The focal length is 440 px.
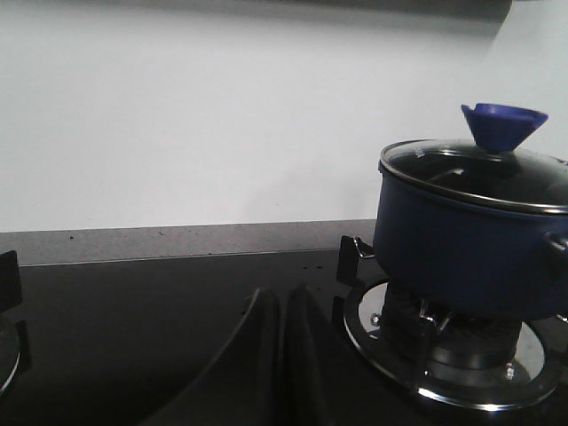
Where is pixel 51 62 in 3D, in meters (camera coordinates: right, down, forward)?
(-0.247, -0.141, 0.469)

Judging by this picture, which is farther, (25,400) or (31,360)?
(31,360)

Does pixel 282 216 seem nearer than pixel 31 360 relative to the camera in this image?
No

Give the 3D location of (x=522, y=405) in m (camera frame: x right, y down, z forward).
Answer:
(0.158, 0.140, 0.294)

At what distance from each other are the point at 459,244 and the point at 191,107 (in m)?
0.357

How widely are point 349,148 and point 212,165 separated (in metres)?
0.186

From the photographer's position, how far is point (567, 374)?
1.078 feet

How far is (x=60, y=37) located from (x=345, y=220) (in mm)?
411

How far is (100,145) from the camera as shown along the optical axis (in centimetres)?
50.9

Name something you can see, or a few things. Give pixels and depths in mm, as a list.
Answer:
- blue cone-shaped knob [503,127]: 300 mm

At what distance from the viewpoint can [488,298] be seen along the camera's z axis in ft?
0.930

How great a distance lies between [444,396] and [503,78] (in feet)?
1.585

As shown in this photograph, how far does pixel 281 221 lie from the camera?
60.5 cm

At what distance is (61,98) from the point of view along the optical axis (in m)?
0.483

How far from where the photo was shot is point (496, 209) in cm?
25.9

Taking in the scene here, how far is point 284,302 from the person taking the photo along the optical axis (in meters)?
0.101

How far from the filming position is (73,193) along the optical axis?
0.519m

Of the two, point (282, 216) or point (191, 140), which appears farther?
point (282, 216)
